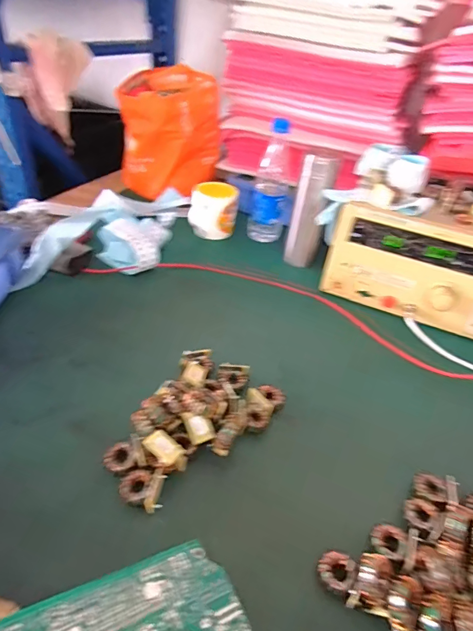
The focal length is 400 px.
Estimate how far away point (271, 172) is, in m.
0.74
